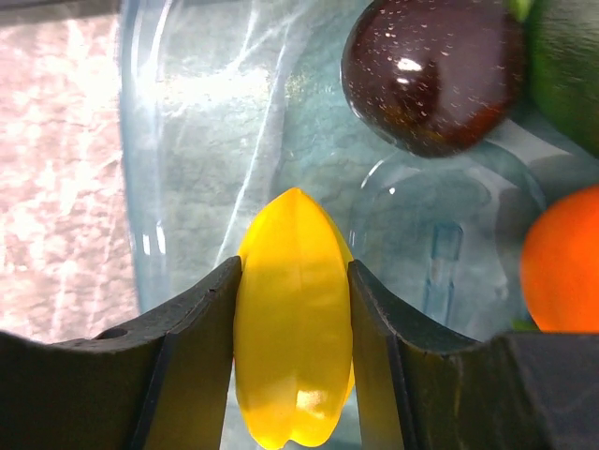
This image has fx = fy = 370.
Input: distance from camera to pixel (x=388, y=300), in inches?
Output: 3.9
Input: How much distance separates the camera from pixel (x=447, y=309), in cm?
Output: 20.6
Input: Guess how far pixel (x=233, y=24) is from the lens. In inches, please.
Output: 7.3
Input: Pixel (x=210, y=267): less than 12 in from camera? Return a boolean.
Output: True
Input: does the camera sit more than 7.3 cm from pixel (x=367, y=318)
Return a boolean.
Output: True
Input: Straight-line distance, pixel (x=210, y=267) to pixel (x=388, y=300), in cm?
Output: 15.9
